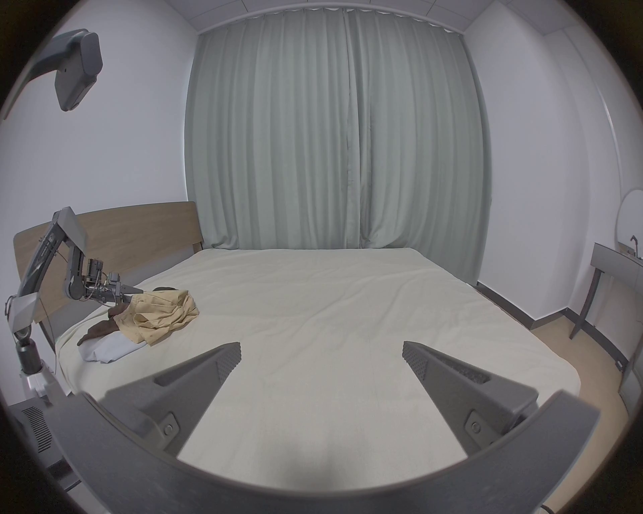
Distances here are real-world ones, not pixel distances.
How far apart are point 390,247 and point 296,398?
135.7 centimetres

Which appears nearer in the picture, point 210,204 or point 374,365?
point 374,365

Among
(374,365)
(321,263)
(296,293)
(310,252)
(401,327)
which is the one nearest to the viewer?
(374,365)

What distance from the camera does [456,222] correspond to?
4.253ft

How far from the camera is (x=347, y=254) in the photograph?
127.9 centimetres

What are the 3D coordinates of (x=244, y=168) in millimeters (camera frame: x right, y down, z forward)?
(-658, -765, 1314)

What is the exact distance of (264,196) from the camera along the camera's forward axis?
1378mm

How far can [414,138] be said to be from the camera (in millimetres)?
1119

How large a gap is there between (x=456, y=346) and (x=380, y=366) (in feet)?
0.814

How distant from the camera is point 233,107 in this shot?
43.08 inches

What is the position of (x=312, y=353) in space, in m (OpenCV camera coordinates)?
(-0.023, 0.254, 0.426)

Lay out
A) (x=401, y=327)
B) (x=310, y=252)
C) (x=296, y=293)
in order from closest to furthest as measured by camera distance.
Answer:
(x=401, y=327)
(x=296, y=293)
(x=310, y=252)

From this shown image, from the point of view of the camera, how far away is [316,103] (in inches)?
44.11

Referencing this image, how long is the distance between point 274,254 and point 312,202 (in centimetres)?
51.2

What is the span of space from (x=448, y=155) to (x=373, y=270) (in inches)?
48.65

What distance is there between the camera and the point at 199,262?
3.694ft

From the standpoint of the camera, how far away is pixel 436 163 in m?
1.181

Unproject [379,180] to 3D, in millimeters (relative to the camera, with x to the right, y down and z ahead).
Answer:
(466, -611, 1277)

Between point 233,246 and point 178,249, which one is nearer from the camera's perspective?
point 178,249

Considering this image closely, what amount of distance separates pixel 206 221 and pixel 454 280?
1.940m

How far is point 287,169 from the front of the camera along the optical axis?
4.249ft

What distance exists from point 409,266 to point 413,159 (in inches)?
34.61

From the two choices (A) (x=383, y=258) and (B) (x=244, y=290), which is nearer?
(B) (x=244, y=290)
